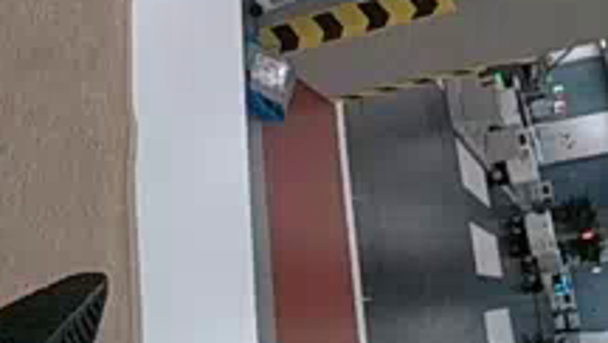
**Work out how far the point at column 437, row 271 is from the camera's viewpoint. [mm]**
~4826 millimeters.

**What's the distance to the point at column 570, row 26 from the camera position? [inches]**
~96.5 inches.

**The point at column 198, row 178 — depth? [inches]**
~18.3 inches.

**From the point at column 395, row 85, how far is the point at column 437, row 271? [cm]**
~230.6 centimeters.

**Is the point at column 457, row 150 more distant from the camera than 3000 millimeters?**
Yes.

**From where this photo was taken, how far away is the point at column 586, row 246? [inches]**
~506.6 inches.

